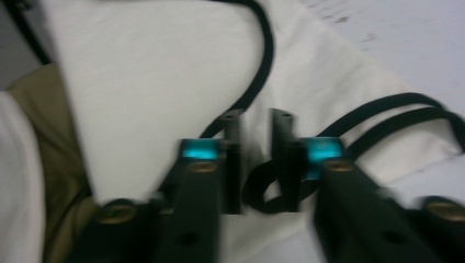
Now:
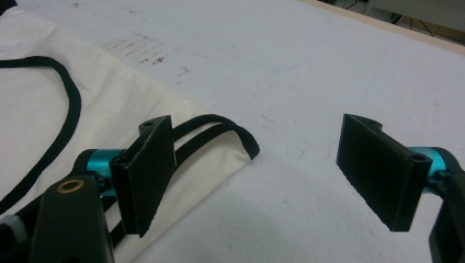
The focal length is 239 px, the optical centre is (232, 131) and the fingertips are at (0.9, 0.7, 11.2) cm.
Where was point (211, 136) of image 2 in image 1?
[420, 119]
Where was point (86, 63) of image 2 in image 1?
[282, 5]
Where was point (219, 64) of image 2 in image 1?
[412, 37]
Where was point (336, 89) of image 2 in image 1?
out of view
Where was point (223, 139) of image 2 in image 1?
[431, 125]
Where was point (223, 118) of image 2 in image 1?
[437, 103]
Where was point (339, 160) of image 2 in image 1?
out of view
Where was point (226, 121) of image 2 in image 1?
[442, 106]
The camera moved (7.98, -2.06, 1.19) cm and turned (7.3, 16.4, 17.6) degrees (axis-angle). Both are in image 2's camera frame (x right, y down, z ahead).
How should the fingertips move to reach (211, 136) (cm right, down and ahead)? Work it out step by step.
Same point in image 1: (420, 119)
Lens distortion: small
Without the rotation = (420, 119) rotated by (-7.3, -16.4, -17.6) degrees = (321, 111)
Disparity in x = 321 − 211 = 110 px
Pixels from centre = 321 − 232 = 89 px
Depth = (focal length × move right − pixels from centre × move ahead) / disparity = (239 × 7.98 − 89 × 1.19) / 110 = (1907.22 − 105.91) / 110 = 1801.31 / 110 = 16.4 cm
Right of the camera = (x − centre x) × depth / focal length = (211 − 232) × 16.4 / 239 = -1.4 cm
Down from the camera = (y − centre y) × depth / focal length = (136 − 131) × 16.4 / 239 = 0.3 cm
From the fingertips = (right, down, depth) − fingertips = (-1.4, 0.3, 16.4) − (0.9, 0.7, 11.2) = (-2.3, -0.4, 5.2) cm
Between the fingers? no
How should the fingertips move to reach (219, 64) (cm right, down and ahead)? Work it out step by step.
Same point in image 1: (412, 37)
Lens distortion: small
Without the rotation = (412, 37) rotated by (-7.3, -16.4, -17.6) degrees = (293, 49)
Disparity in x = 293 − 219 = 74 px
Pixels from centre = 293 − 232 = 61 px
Depth = (focal length × move right − pixels from centre × move ahead) / disparity = (239 × 7.98 − 61 × 1.19) / 74 = (1907.22 − 72.59) / 74 = 1834.63 / 74 = 24.8 cm
Right of the camera = (x − centre x) × depth / focal length = (219 − 232) × 24.8 / 239 = -1.3 cm
Down from the camera = (y − centre y) × depth / focal length = (64 − 131) × 24.8 / 239 = -7.0 cm
From the fingertips = (right, down, depth) − fingertips = (-1.3, -7.0, 24.8) − (0.9, 0.7, 11.2) = (-2.2, -7.7, 13.6) cm
Between the fingers? no
